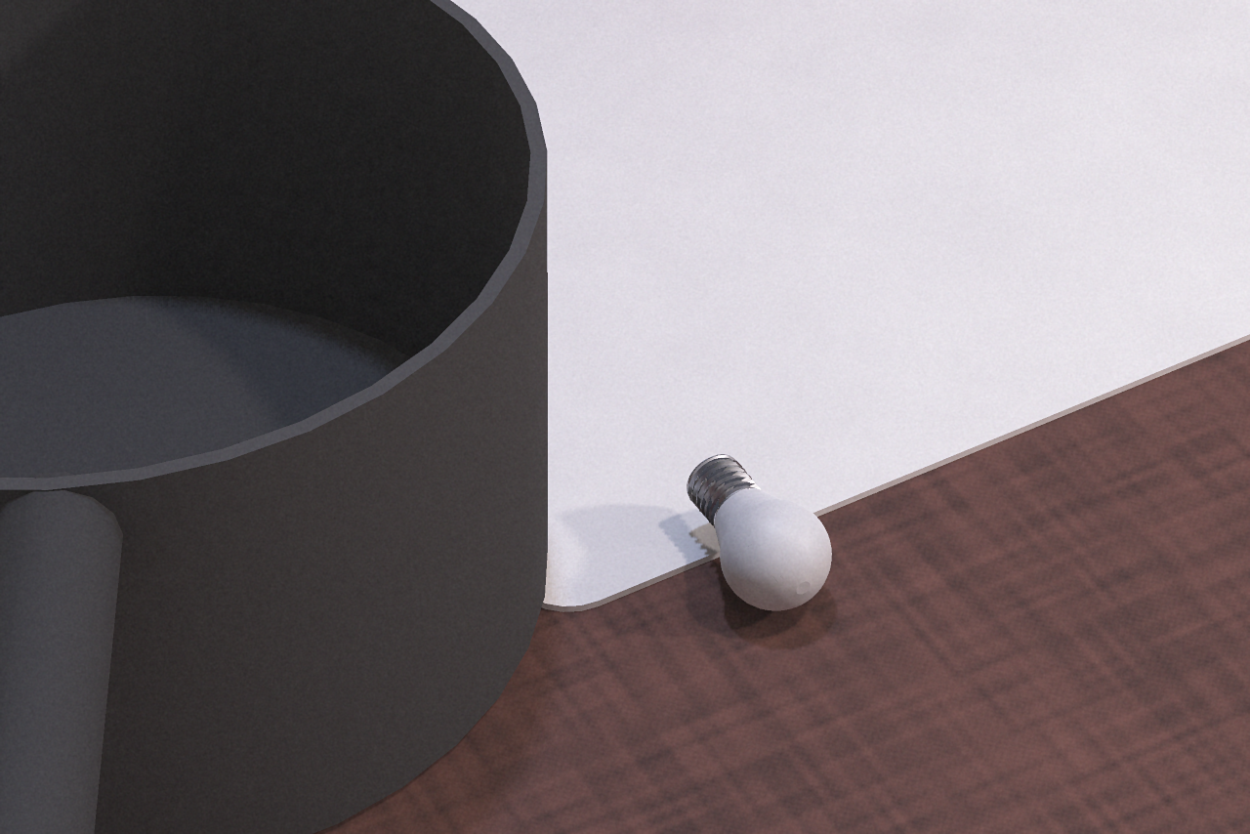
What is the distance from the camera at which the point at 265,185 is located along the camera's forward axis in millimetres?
819

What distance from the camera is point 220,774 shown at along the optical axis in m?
0.709

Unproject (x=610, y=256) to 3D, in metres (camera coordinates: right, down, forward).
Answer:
(-0.003, -0.034, 0.856)

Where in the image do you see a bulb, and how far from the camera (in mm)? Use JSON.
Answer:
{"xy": [761, 536], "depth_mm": 758}

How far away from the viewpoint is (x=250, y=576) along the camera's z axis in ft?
2.235

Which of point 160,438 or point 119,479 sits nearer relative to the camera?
point 119,479

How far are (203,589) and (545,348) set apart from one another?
0.093 m

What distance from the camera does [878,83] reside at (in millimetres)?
901

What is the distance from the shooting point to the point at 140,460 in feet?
2.630

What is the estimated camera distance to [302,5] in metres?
0.787

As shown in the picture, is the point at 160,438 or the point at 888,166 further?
the point at 888,166

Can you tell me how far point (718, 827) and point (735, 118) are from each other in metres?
0.214

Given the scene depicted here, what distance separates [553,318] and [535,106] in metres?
0.110

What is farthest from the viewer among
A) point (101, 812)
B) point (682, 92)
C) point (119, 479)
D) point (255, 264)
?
point (682, 92)

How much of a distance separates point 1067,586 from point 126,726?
7.49 inches

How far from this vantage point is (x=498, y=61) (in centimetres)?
74.6

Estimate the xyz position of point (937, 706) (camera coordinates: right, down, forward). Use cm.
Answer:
(5.8, 5.4, 75.3)

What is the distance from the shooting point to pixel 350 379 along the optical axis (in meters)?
0.820
